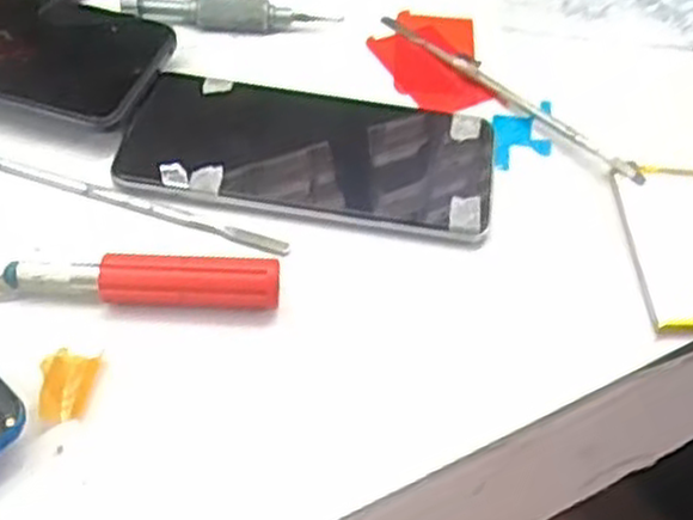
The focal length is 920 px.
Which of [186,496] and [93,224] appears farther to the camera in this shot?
[93,224]

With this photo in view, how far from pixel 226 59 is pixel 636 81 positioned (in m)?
0.203

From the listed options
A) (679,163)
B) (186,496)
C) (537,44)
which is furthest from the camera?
(537,44)

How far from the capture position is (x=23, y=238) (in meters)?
0.372

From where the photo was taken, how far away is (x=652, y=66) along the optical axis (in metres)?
0.473

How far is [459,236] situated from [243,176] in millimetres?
373

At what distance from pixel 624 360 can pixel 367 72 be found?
193 millimetres

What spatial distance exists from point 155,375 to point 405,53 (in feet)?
0.723

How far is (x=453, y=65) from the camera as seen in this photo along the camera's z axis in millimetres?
453

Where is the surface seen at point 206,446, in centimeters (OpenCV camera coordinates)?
(-4.8, 6.4, 31.7)

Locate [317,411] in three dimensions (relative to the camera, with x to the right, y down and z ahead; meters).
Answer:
(-0.010, 0.054, 0.327)

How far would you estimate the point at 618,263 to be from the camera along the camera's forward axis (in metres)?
0.381

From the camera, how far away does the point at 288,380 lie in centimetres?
33.5

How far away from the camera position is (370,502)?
30.4 centimetres

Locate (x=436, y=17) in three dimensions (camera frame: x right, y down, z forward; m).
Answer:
(0.048, -0.128, 0.490)

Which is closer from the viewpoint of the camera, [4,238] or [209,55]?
[4,238]

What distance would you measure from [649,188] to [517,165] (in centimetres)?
5.7

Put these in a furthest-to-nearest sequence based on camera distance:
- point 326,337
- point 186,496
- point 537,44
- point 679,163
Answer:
point 537,44 → point 679,163 → point 326,337 → point 186,496

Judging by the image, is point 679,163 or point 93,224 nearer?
point 93,224

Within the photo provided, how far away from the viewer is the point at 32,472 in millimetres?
303

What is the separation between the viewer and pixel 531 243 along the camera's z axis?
38.8 cm

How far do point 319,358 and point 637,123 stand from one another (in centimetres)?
20.3

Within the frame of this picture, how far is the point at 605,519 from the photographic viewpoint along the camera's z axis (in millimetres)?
1107
